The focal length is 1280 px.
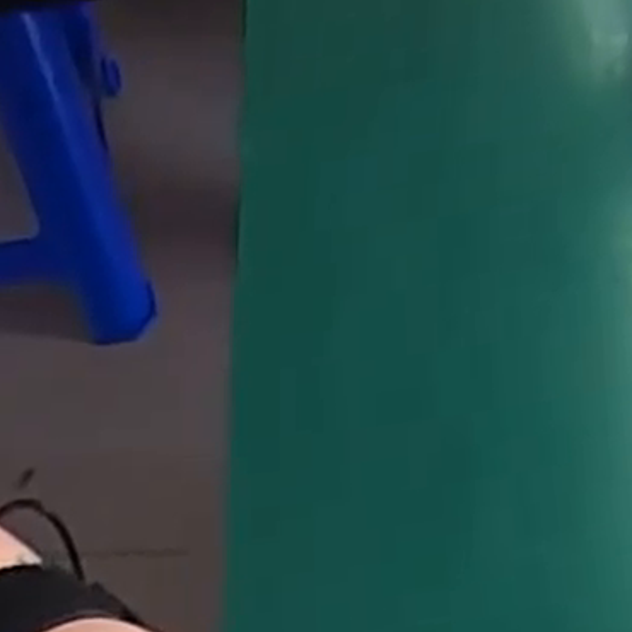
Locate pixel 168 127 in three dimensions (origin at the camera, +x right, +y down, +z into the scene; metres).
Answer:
(-0.146, -0.187, 1.279)

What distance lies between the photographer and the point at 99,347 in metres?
1.181

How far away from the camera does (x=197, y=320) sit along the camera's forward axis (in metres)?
1.171

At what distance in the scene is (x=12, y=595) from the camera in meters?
0.280

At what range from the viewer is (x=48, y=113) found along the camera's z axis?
0.941 meters

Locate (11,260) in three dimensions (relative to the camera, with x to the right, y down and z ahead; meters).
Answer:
(-0.249, -0.046, 1.069)

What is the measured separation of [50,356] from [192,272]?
0.491ft

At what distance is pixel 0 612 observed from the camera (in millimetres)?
275

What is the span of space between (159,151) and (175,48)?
0.137 metres

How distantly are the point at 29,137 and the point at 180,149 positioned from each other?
0.328 m

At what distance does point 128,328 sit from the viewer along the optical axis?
45.85 inches

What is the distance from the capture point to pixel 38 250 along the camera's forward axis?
1072mm

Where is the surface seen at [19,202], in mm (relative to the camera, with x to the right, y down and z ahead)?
(-309, -119, 1362)

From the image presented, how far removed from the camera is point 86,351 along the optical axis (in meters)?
1.183

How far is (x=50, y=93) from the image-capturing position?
91.2 centimetres
